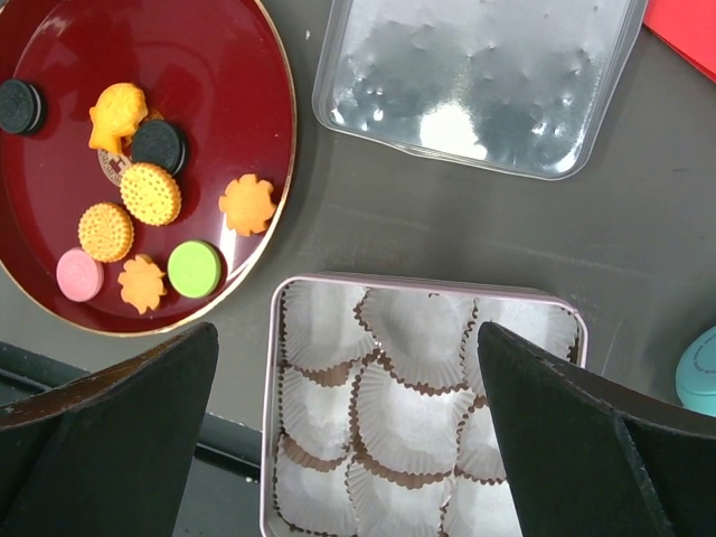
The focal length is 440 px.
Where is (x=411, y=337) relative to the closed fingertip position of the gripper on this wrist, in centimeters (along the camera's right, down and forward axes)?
(3.8, 2.2, 13.5)

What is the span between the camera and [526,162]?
28.0cm

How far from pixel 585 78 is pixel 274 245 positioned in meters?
0.23

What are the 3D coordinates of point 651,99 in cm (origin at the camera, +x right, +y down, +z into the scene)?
(17.9, -10.5, 26.3)

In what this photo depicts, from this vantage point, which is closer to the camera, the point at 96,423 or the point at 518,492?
the point at 96,423

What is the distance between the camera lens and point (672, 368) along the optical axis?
0.27 metres

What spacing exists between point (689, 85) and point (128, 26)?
402 mm

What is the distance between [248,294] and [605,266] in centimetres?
25.0

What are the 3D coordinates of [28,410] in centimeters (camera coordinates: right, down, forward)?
(-5.9, 2.4, 7.7)

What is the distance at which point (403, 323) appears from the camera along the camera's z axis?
0.28 m

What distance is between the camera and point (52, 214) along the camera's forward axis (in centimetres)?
37.8

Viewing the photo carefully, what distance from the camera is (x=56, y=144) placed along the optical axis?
37.3 centimetres

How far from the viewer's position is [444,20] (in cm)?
28.7

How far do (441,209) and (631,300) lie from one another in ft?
0.43

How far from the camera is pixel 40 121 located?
36.8 cm

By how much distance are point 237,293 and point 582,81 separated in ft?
0.91

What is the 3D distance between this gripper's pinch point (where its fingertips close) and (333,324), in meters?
0.15

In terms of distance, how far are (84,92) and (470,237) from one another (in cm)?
33.7

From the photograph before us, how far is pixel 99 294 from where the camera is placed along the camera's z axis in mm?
368

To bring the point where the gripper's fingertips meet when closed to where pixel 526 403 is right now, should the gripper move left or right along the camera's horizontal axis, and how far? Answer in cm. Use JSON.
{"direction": "right", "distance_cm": 4.6}

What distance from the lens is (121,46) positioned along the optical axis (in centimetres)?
35.1

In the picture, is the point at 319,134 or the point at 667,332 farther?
the point at 319,134

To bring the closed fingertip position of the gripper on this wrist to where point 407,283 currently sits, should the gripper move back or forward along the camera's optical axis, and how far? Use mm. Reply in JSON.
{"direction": "forward", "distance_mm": 115}

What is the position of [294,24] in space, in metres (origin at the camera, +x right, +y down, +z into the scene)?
(-0.046, -0.182, 0.318)

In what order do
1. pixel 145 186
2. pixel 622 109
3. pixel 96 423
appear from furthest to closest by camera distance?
pixel 145 186
pixel 622 109
pixel 96 423

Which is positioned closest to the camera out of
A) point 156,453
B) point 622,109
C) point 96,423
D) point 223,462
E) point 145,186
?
point 96,423
